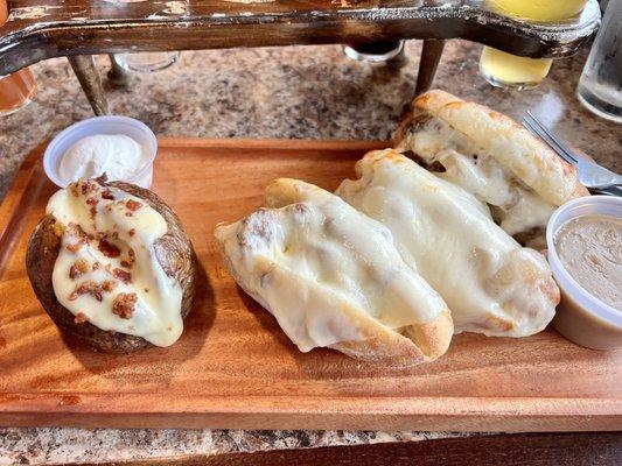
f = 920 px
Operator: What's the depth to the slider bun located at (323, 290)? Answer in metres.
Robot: 0.435
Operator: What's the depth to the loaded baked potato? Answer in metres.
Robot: 0.443
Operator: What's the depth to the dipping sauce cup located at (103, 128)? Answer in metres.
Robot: 0.543
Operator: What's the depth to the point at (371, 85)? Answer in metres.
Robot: 0.640
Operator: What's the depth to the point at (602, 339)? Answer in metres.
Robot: 0.461
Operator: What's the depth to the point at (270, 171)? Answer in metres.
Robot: 0.545
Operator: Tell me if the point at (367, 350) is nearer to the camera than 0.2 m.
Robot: no
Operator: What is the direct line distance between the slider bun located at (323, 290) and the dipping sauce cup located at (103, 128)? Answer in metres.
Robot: 0.190
